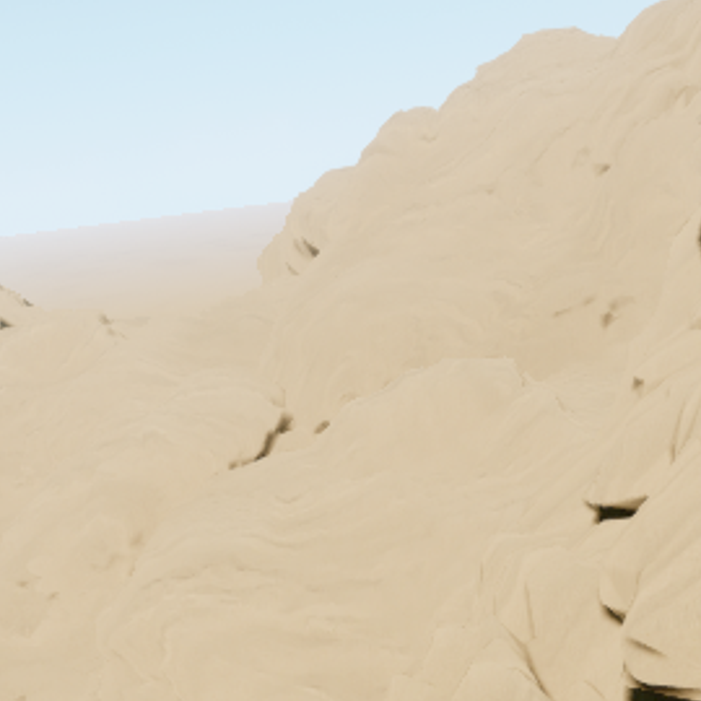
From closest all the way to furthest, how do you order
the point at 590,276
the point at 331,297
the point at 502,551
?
1. the point at 502,551
2. the point at 590,276
3. the point at 331,297

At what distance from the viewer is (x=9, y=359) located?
4979 centimetres

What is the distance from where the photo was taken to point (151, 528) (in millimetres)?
35875

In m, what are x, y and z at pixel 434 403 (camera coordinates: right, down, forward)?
(3.10, 2.10, 30.95)

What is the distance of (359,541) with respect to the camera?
29.1 metres

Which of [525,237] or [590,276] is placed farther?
[525,237]

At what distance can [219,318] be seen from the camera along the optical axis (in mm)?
51254

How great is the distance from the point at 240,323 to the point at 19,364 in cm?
1358

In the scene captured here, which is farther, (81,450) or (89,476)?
(81,450)

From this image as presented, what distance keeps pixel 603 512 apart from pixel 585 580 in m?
2.53

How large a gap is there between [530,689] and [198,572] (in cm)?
2250

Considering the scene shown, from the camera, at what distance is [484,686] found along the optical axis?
943 centimetres

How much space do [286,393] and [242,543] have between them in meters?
12.2

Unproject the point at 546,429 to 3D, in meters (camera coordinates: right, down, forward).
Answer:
(6.57, 2.78, 28.05)

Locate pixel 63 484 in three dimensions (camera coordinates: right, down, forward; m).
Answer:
(-13.49, 6.39, 38.18)

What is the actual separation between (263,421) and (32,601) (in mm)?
14061

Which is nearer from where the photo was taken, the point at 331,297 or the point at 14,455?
the point at 331,297

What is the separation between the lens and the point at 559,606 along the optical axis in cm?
1031

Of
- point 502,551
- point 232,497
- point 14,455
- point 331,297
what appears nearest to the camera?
point 502,551

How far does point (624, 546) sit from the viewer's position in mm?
9081

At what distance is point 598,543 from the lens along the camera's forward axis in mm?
11066

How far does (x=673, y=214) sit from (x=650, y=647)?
31.7 m

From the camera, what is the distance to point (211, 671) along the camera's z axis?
89.5ft
